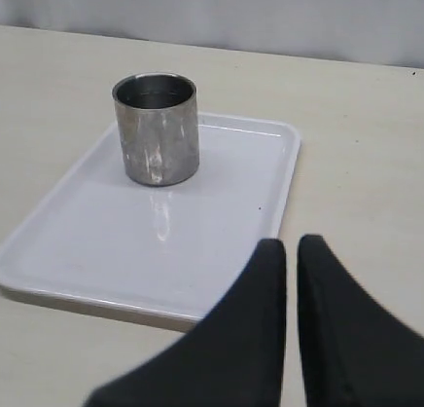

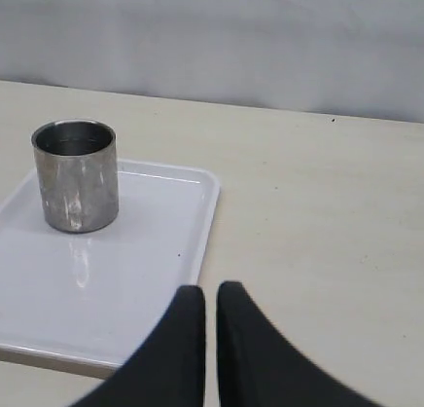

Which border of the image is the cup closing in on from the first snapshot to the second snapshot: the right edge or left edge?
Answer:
left edge
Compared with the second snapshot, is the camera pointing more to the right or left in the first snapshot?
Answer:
left
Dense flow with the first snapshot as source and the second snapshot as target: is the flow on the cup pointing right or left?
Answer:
left
